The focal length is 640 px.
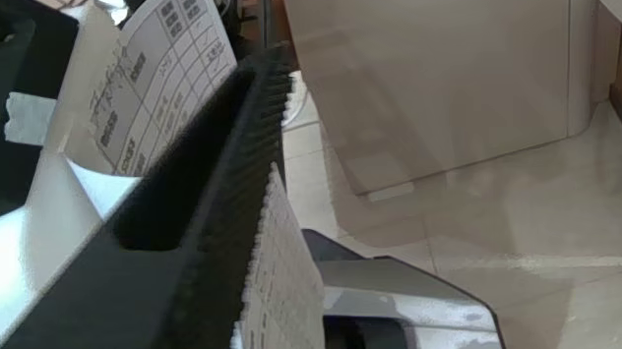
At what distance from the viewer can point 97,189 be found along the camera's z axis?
0.22 metres

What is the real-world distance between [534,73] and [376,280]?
1.431 ft

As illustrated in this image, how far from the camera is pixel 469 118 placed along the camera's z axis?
1.01 m

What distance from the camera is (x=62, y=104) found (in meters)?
0.24

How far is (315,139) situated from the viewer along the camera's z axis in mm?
1271

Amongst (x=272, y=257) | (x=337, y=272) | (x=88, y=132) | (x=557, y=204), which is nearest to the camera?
(x=88, y=132)

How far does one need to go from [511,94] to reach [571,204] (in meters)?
0.20

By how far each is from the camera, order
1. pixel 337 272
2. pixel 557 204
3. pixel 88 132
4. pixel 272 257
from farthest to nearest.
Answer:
pixel 557 204 > pixel 337 272 > pixel 272 257 > pixel 88 132

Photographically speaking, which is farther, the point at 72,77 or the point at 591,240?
the point at 591,240

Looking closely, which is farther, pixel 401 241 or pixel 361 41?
pixel 401 241

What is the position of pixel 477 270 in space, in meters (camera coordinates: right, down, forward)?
(0.262, 0.153, 0.988)

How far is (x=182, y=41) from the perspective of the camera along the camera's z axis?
0.32 metres

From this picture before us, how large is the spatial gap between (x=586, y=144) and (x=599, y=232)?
17.3 cm

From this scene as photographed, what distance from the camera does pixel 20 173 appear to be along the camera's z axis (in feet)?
0.70

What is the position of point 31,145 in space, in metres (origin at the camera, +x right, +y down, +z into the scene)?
(-0.089, -0.010, 0.222)

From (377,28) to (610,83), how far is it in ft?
1.60

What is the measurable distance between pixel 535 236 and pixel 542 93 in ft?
0.76

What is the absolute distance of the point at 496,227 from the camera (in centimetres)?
101.5

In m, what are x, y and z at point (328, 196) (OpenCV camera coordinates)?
(0.033, 0.038, 1.182)

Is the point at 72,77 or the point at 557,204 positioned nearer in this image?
the point at 72,77

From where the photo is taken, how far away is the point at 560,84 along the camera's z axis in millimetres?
971

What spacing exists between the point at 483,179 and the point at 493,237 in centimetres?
11.3

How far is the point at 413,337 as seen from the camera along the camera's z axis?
715 mm
